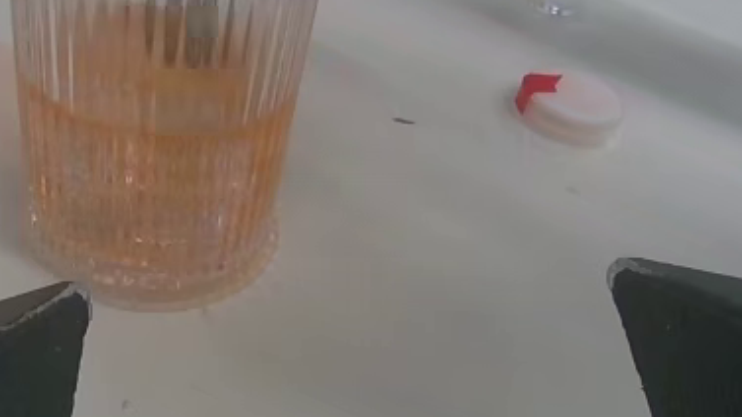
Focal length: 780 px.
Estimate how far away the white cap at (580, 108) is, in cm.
28.5
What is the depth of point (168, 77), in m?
0.160
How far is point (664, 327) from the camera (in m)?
0.085
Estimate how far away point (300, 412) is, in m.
0.184
